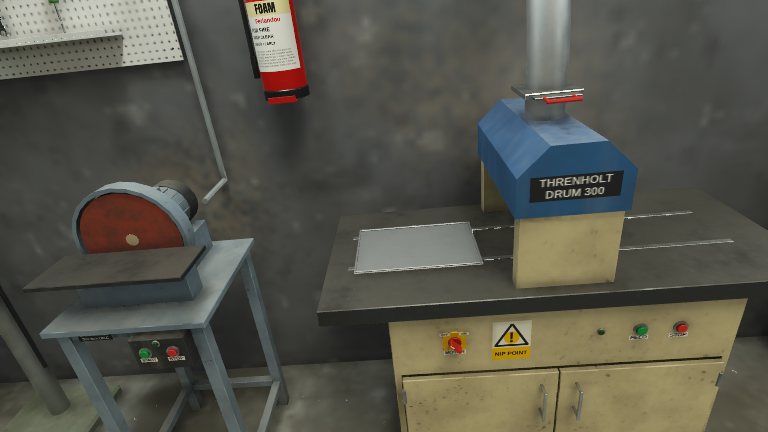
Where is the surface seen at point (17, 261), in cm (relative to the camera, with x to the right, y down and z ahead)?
(-161.1, 20.0, 190.7)

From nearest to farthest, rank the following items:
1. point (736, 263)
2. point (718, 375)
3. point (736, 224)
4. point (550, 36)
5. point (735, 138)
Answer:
point (550, 36) < point (736, 263) < point (718, 375) < point (736, 224) < point (735, 138)

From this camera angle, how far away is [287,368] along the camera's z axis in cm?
213.2

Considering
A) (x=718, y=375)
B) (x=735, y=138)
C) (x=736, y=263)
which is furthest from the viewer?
(x=735, y=138)

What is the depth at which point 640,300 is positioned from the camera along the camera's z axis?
105.6cm

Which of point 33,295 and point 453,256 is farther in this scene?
point 33,295

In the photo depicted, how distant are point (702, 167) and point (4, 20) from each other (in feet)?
8.34

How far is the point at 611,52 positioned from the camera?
1.48m

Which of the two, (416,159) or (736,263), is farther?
(416,159)

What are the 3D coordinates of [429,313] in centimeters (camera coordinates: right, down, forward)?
(11.4, 24.4, 108.5)

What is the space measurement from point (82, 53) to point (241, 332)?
1.30 m

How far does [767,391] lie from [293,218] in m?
2.05

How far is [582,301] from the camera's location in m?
1.06

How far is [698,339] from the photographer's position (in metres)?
1.14

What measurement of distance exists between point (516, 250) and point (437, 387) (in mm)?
458

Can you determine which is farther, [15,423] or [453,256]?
[15,423]

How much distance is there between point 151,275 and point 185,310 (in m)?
0.16

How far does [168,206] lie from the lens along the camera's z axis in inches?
49.20

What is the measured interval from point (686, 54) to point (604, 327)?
40.32 inches

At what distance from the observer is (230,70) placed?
1534 millimetres

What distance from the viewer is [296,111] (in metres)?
1.59

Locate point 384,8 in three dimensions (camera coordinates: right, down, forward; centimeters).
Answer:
(0.2, -68.8, 143.7)

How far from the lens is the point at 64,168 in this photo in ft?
5.61
